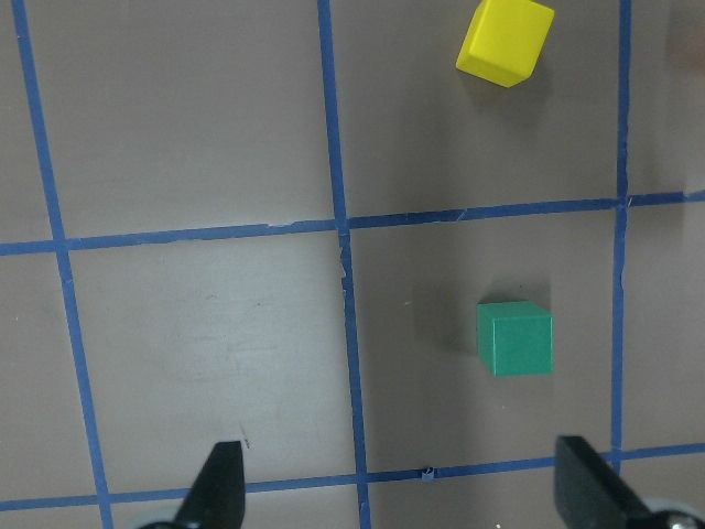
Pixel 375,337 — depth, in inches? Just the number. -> 18.0
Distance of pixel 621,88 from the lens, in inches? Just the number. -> 16.8
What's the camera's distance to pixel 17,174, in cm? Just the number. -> 42.3
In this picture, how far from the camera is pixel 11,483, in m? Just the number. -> 0.471
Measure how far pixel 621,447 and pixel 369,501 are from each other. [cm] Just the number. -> 24.4
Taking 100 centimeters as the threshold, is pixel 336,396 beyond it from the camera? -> No.
